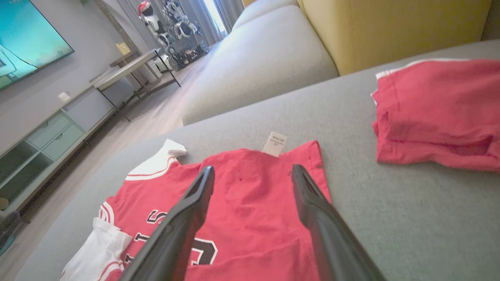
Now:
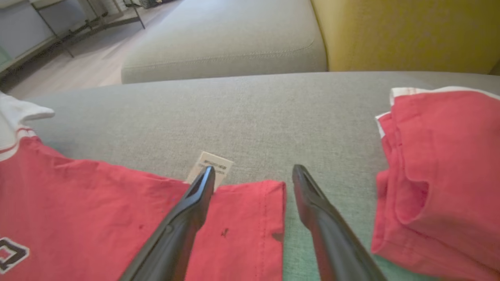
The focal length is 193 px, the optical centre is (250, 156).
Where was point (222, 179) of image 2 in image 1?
[281, 148]
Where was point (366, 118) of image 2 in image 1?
[365, 97]
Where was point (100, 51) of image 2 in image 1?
[150, 112]
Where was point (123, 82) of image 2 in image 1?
[185, 124]
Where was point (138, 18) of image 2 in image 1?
[174, 80]
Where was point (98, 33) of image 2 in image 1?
[145, 99]
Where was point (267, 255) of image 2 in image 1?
[316, 176]
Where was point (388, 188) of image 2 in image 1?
[378, 127]
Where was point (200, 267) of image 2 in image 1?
[280, 190]
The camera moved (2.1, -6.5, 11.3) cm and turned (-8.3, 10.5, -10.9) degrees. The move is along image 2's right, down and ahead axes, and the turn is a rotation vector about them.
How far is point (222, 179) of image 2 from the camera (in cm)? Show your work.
In image 1: (281, 148)
Lens distortion: small
Without the rotation = (281, 148) rotated by (8.3, -10.5, 10.9) degrees = (249, 123)
Parallax in y = 123 - 179 = -56 px
Pixels from centre = 123 - 156 = -33 px
Depth = (focal length · move down - pixels from centre · move ahead) / parallax = (193 · (-6.5) - (-33) · 11.3) / (-56) = (-1254.5 - (-372.9)) / (-56) = -881.6 / (-56) = 15.7 cm
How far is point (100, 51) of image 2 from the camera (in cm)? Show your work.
In image 1: (150, 112)
Lens distortion: too large to triangulate
Depth ≈ 167.8 cm
